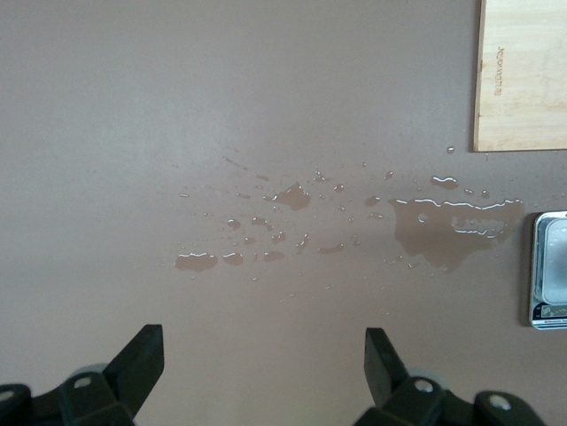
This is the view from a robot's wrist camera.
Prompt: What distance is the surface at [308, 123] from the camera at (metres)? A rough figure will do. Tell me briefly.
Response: From the lens, the surface at [308, 123] is about 0.55 m away.

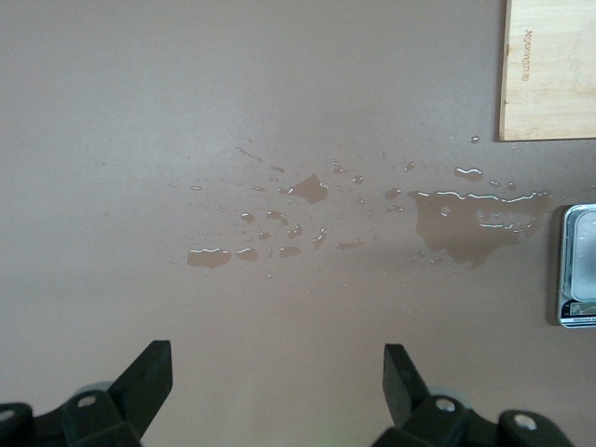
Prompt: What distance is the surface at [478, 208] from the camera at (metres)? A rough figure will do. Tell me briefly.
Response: From the lens, the surface at [478, 208] is about 0.57 m away.

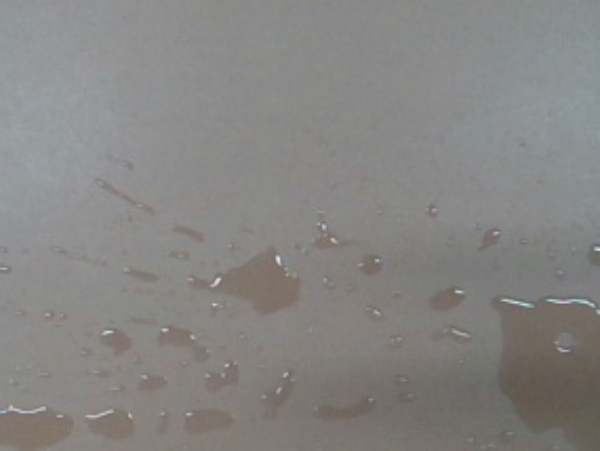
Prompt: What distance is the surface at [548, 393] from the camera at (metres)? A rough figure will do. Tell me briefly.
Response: From the lens, the surface at [548, 393] is about 0.59 m away.

